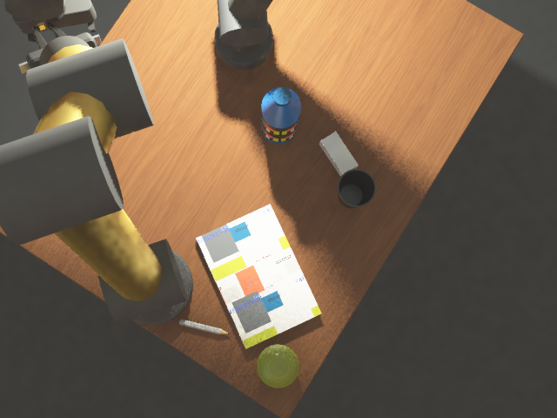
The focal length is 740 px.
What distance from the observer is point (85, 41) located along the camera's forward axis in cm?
96.6

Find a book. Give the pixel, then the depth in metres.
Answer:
(258, 276), 1.353 metres

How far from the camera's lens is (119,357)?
2.087 m

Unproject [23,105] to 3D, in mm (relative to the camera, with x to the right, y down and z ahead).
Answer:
(-766, -309, 2187)

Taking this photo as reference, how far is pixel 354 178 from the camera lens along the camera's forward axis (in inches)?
53.53

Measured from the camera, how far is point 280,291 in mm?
1350

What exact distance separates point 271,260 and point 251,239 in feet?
0.178

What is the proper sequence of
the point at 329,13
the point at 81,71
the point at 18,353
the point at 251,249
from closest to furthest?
the point at 81,71 < the point at 251,249 < the point at 329,13 < the point at 18,353

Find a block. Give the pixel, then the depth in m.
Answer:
(338, 153), 1.379 m

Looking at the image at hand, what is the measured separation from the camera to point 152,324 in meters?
1.319

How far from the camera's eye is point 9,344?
208.3cm

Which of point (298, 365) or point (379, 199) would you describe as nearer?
point (298, 365)

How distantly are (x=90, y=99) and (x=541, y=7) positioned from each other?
1836 millimetres

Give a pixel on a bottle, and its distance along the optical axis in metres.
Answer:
(280, 115), 1.251 metres

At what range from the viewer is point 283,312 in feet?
4.411

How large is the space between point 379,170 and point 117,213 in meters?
0.642

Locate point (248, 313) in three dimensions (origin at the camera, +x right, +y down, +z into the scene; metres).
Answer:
(-0.055, 0.189, 1.342)

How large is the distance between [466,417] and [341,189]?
1.018 meters

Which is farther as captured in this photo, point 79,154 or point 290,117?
point 290,117

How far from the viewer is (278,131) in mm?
1309

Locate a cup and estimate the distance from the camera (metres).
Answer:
(356,188), 1.394 metres
